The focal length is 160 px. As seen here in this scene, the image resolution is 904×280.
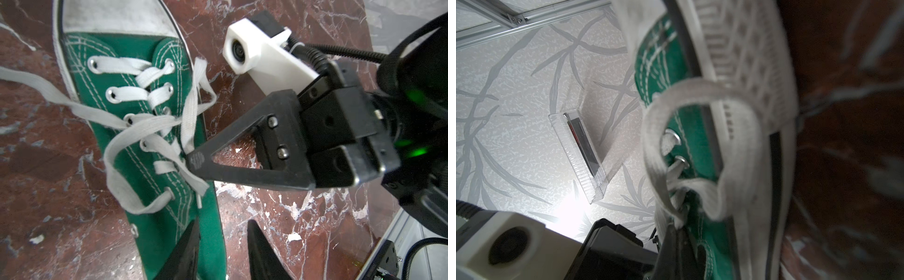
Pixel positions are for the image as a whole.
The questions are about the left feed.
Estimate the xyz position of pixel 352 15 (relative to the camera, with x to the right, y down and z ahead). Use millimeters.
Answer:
(283, -255, 345)

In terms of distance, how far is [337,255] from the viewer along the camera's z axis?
10.40 inches

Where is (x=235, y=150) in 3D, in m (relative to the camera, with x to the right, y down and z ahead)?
(0.014, 0.012, 0.183)

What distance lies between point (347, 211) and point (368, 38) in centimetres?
38.0

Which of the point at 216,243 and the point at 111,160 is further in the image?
the point at 216,243

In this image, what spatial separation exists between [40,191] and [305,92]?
19.5 cm

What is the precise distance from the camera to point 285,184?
9.7 cm

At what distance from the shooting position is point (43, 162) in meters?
0.110

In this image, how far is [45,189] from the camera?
0.361 feet

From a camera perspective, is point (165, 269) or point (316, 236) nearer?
point (165, 269)

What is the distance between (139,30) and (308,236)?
30.1cm

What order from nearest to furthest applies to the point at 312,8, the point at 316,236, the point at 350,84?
the point at 350,84, the point at 316,236, the point at 312,8

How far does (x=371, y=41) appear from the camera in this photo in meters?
0.387

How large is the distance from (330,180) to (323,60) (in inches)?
2.85

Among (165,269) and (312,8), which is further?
(312,8)

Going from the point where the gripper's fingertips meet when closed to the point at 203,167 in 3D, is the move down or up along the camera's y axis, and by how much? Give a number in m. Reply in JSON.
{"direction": "up", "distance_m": 0.033}

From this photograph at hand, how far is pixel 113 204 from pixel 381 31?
666mm

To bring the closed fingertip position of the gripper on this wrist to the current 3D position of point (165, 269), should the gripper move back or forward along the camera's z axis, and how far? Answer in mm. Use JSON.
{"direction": "back", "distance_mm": 34}

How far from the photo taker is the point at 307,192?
23.8 centimetres

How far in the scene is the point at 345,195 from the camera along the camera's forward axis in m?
0.287

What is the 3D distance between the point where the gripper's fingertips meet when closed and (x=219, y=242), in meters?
0.048

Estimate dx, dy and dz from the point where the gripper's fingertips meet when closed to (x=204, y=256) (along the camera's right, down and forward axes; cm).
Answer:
(-1.3, 3.4, 2.7)

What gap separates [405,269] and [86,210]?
0.588 metres

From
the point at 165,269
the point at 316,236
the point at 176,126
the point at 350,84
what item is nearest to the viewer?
the point at 165,269

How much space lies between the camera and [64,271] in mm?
112

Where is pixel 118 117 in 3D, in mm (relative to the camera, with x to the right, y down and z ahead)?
(-66, -13, 100)

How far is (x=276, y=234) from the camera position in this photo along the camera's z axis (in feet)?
0.674
